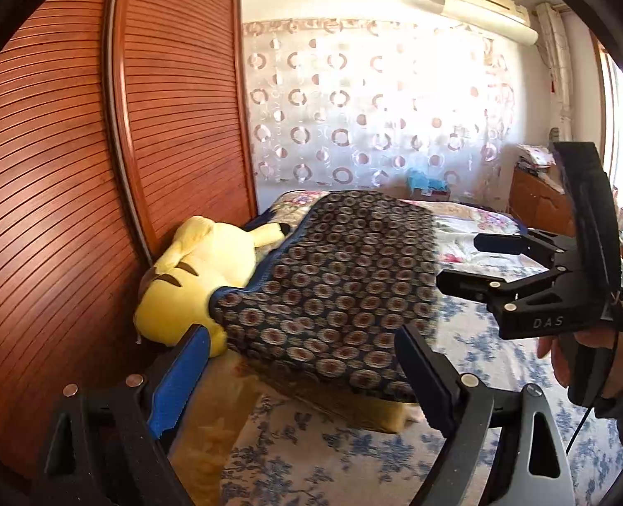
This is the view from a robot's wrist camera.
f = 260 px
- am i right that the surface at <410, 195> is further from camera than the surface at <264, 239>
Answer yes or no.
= Yes
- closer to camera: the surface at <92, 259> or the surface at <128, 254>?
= surface at <92, 259>
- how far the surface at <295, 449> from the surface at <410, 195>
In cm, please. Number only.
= 187.0
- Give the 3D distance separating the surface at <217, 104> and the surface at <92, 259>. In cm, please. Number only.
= 67.8
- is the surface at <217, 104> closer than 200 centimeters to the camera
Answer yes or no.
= Yes
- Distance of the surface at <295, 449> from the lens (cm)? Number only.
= 16.5
